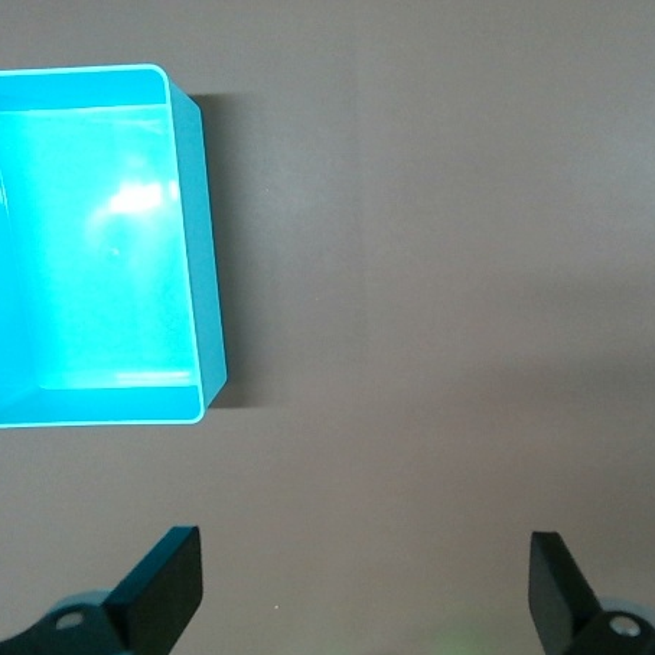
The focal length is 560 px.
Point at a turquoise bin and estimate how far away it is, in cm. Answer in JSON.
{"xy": [77, 277], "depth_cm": 61.3}
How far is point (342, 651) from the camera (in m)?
0.710
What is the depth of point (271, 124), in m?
0.573
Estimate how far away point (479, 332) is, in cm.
61.7
